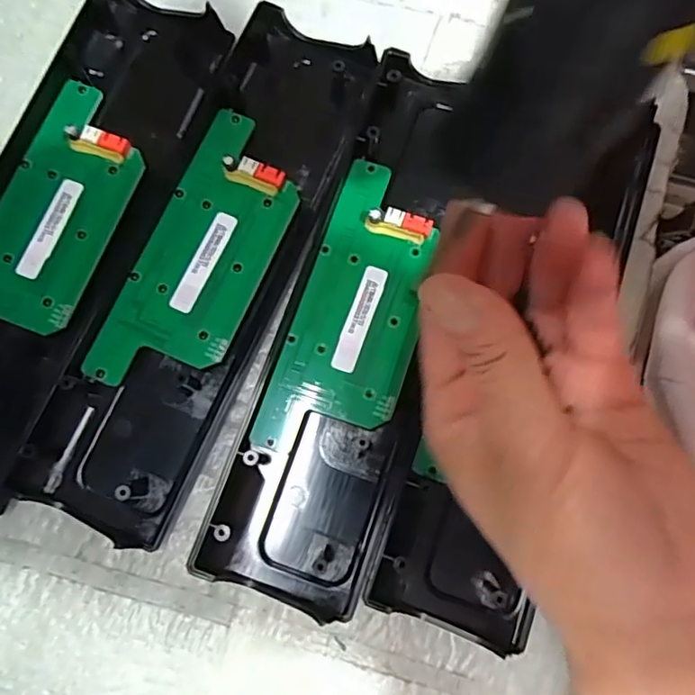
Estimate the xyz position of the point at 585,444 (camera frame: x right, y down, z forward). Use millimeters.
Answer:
(61, 25, 148)

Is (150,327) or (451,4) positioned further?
(451,4)

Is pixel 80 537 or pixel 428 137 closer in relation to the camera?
pixel 80 537

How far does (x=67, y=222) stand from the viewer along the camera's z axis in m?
0.264

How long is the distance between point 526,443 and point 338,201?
0.159 meters

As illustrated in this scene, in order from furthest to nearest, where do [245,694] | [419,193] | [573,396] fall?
[419,193]
[245,694]
[573,396]

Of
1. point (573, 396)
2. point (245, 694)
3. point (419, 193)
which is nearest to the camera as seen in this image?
point (573, 396)

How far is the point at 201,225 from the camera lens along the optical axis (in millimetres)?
264

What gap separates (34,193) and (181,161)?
69 millimetres

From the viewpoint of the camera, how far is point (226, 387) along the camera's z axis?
255mm

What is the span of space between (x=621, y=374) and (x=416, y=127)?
162mm

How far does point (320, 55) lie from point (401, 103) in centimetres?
4.7

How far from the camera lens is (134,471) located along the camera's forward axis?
24.9cm

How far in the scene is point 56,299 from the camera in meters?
0.256

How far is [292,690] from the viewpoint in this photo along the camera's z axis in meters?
0.236

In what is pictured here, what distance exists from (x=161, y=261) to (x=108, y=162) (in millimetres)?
55

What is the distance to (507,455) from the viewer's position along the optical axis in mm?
149

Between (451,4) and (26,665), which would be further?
(451,4)

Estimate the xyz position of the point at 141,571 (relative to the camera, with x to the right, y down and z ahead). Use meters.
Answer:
(-0.087, 0.094, 0.244)

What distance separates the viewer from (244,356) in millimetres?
257

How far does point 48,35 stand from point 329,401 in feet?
0.777

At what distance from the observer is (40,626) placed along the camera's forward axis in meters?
0.238

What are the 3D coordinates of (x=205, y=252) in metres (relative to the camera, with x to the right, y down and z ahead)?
(-0.064, -0.043, 0.261)
